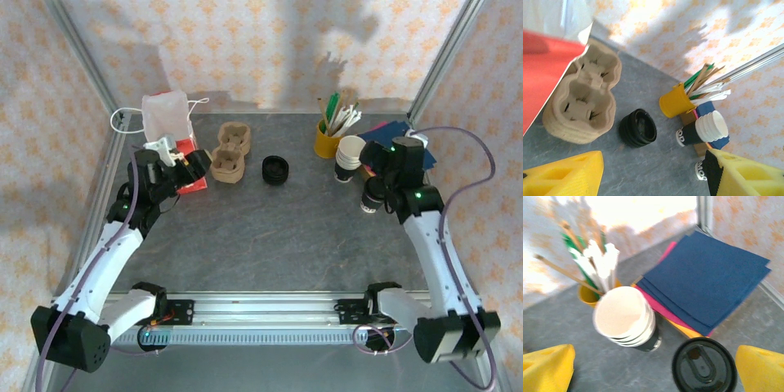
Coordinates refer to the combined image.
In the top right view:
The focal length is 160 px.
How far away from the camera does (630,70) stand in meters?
0.562

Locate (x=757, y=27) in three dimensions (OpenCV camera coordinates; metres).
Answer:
(0.413, -0.274, 0.615)

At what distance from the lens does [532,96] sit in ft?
0.485

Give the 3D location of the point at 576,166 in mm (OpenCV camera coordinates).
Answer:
(-34, 30, 72)

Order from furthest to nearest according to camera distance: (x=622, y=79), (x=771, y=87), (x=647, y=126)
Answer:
(x=771, y=87), (x=622, y=79), (x=647, y=126)

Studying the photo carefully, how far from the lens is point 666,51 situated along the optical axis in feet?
2.165

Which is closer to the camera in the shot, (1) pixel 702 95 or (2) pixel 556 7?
(2) pixel 556 7

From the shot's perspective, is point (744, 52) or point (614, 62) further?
point (744, 52)

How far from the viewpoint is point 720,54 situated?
720 mm

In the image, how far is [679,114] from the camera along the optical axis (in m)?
0.662

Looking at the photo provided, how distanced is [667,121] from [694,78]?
179mm

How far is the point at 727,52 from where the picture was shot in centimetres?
72.1

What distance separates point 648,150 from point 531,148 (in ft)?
0.913

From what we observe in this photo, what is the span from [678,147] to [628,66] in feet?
1.099

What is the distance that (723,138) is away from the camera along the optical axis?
70.2 centimetres

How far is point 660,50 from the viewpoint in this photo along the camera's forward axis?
64.8 centimetres

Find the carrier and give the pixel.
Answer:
(583, 102)

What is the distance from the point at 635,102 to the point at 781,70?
0.685 metres
